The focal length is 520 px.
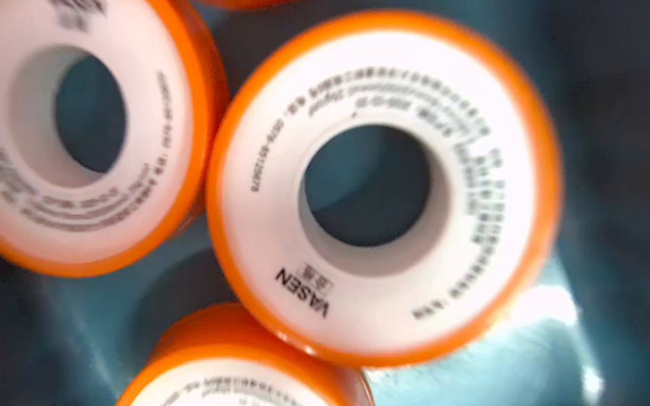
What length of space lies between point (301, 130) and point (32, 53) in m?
0.065

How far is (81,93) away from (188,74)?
0.139ft

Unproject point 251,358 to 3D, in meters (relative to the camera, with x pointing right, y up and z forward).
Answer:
(-0.018, -0.034, 0.120)

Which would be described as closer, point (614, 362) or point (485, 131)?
point (485, 131)

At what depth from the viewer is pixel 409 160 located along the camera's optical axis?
13.5cm

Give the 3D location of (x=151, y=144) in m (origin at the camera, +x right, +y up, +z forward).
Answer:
(-0.040, 0.012, 0.113)

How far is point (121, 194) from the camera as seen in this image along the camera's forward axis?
11.5 centimetres

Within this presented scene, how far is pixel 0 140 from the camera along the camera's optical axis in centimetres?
11.5

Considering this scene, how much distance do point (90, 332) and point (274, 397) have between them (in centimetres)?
6.4

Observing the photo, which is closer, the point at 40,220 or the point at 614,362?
the point at 40,220

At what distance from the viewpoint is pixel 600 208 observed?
12.6 cm

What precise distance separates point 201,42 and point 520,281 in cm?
8.4

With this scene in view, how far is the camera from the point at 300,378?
0.397 ft

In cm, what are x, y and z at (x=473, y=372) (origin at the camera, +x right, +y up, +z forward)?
(3.8, -4.2, 14.6)

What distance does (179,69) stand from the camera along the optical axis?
4.36 inches

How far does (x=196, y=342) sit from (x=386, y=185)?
0.196ft

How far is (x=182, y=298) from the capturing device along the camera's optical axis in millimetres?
146

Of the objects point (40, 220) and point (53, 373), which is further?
point (53, 373)

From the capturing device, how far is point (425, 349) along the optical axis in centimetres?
12.0

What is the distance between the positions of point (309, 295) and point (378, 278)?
0.016 m

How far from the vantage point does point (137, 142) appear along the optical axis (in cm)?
11.3
